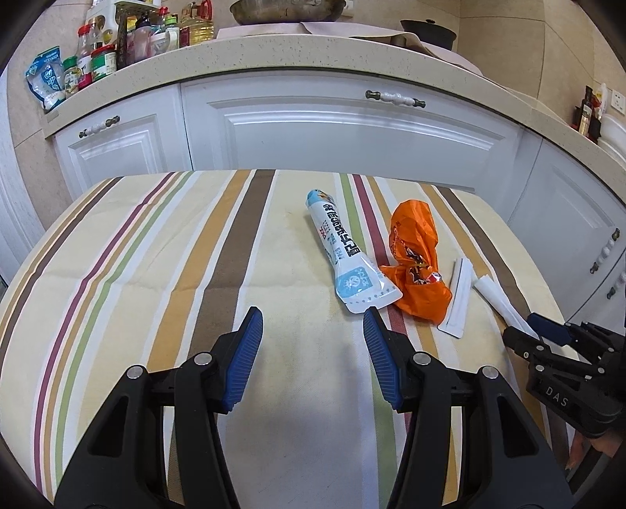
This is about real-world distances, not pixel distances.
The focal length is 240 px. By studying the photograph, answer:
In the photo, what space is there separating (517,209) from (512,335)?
55.7cm

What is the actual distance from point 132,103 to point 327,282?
18.52 inches

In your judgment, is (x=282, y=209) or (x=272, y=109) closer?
(x=282, y=209)

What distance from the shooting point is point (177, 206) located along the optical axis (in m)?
0.270

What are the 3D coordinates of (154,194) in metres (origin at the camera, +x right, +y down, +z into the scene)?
(-0.236, -0.087, 0.294)

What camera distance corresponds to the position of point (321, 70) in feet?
1.042

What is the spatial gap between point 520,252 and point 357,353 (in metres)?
0.277

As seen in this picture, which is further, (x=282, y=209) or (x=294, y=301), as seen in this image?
(x=282, y=209)

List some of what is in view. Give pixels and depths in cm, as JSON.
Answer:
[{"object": "speckled counter", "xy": [274, 51], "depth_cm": 27.7}, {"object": "crumpled orange wrapper", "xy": [419, 259], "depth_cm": 16.1}, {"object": "striped tablecloth", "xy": [157, 274], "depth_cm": 19.0}]

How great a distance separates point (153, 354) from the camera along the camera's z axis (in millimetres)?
135

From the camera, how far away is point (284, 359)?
147 millimetres

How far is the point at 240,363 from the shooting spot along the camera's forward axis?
8.3cm

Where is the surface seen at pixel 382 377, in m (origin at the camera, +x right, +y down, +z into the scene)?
(0.027, 0.049, 0.084)

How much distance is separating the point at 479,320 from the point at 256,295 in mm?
190

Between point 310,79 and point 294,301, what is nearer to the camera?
point 294,301

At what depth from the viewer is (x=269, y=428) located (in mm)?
112

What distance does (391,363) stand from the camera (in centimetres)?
7.7

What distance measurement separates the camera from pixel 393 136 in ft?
1.374
